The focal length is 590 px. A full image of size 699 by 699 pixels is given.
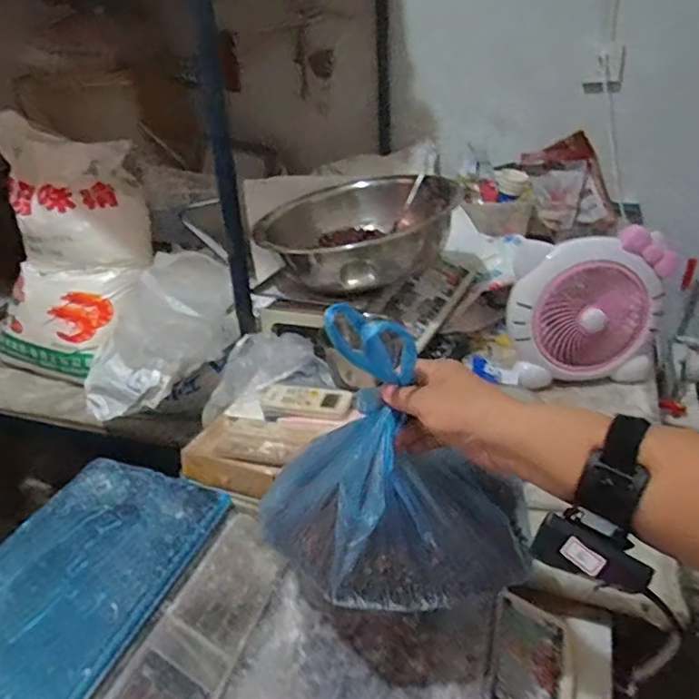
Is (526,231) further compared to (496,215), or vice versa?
(526,231)

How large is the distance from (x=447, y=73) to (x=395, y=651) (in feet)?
4.687

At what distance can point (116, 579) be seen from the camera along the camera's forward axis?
0.660m

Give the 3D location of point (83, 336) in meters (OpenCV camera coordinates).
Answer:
(-0.667, -0.033, 1.466)

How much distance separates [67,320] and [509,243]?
3.550 ft

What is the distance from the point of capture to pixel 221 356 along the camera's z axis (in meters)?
1.160

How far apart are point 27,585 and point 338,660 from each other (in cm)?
36.2

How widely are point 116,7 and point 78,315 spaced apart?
0.836 meters

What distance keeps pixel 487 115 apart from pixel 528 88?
12.3 centimetres

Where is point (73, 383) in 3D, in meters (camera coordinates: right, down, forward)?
(-0.704, 0.087, 1.491)

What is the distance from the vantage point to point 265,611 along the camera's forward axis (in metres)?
0.614

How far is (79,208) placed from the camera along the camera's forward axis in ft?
4.668

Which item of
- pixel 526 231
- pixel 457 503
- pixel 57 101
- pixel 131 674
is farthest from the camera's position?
pixel 57 101

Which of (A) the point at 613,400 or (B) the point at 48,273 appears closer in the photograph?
(A) the point at 613,400

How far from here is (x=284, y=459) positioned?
2.640ft

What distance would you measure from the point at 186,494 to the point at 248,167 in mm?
1266

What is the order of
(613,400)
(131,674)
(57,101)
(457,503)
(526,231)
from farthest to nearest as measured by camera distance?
(57,101)
(526,231)
(613,400)
(131,674)
(457,503)

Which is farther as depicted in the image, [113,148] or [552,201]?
[552,201]

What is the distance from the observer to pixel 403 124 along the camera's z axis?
5.408 ft

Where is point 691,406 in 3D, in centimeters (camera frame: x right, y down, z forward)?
(85.6, 14.2, 146.8)

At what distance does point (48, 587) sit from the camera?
655 millimetres

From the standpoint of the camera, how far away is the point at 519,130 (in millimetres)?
1625

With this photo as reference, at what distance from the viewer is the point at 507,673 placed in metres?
0.594
